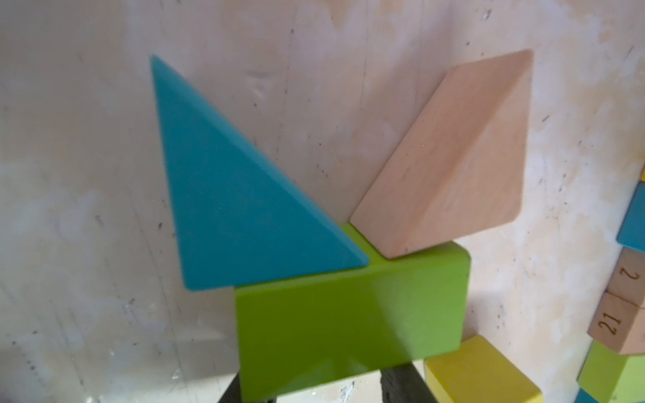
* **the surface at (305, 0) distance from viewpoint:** 7.5cm
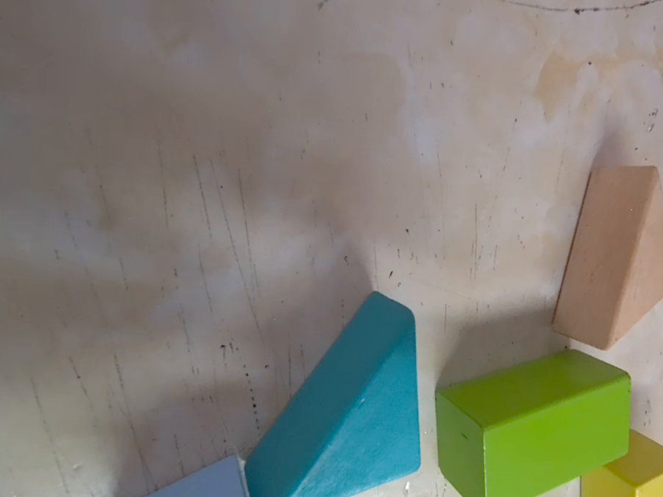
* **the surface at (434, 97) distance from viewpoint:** 14.5cm
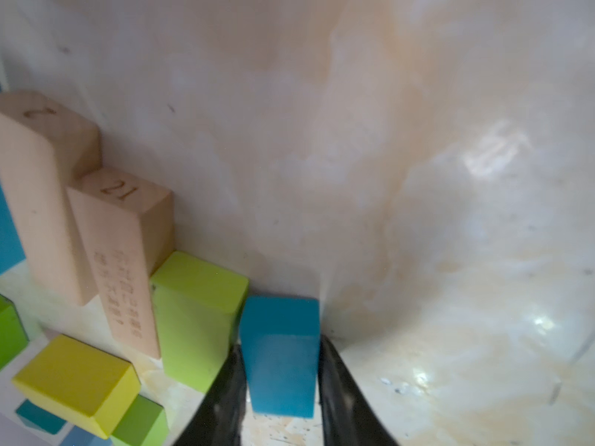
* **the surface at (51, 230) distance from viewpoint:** 8.0cm
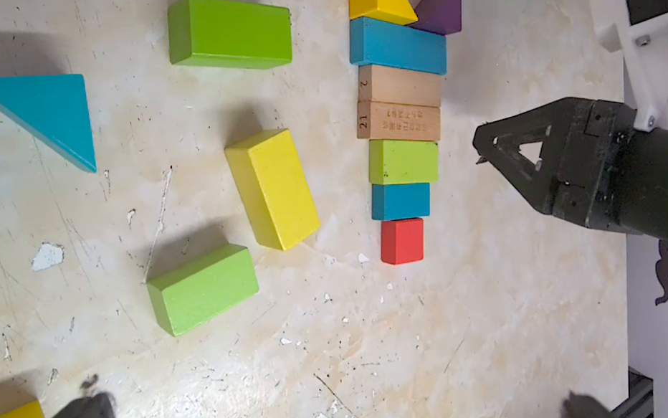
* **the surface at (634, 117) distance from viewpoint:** 27.0cm
